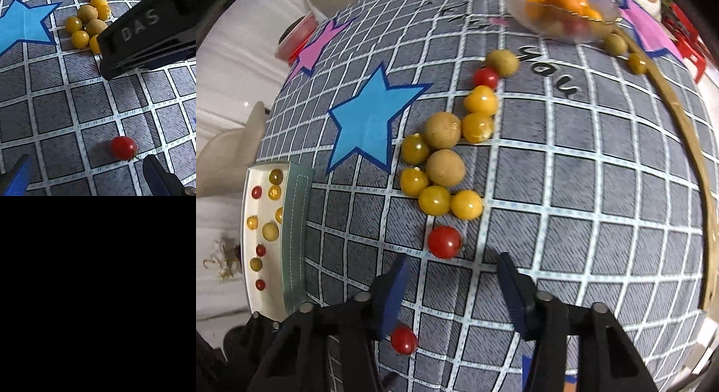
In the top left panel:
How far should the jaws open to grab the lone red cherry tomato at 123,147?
Approximately 2.3 centimeters.

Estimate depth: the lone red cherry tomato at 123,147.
It's 13.6 centimeters away.

